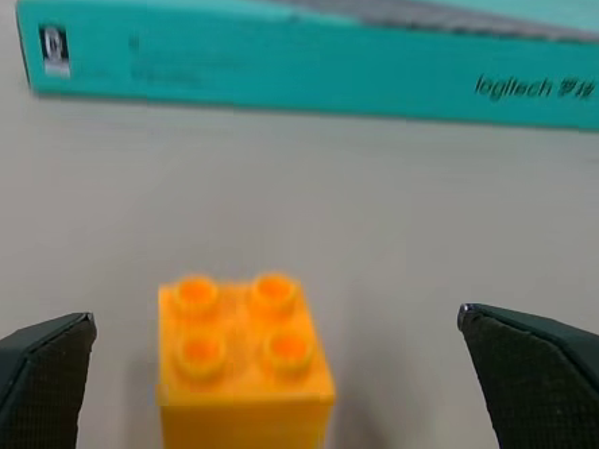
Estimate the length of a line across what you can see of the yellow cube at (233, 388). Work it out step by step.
True size ≈ 3.0 cm
Edges: (157, 391), (332, 385)
Size in the image = √((332 - 157)² + (391 - 385)²) = 175 px
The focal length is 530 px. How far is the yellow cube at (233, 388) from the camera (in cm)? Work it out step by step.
Depth = focal length · true size / size in the image = 530 · 3.0 / 175 = 9.1 cm
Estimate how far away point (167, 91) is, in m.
0.26
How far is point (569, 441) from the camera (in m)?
0.07
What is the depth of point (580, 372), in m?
0.07
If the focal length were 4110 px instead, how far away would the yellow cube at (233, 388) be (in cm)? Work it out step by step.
Depth = focal length · true size / size in the image = 4110 · 3.0 / 175 = 70.5 cm
